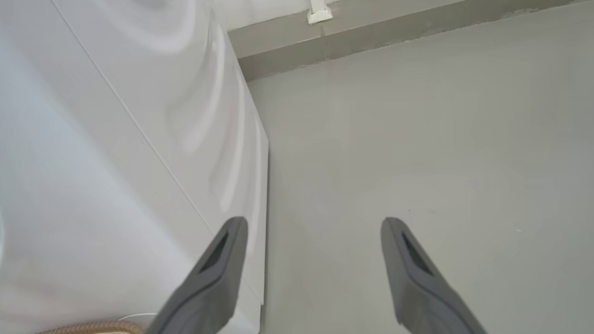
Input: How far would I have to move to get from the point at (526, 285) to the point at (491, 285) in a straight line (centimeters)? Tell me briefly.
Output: Just about 3.8 cm.
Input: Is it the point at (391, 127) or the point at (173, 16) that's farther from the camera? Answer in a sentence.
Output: The point at (391, 127) is further.
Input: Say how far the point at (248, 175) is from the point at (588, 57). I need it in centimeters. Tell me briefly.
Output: approx 70.6 cm
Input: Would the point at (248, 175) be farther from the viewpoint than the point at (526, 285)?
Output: Yes
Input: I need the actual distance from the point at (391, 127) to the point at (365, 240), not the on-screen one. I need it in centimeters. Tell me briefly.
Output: About 26.4 cm apart.
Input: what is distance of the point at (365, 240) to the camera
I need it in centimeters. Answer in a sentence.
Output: The point at (365, 240) sits about 49.6 cm away.
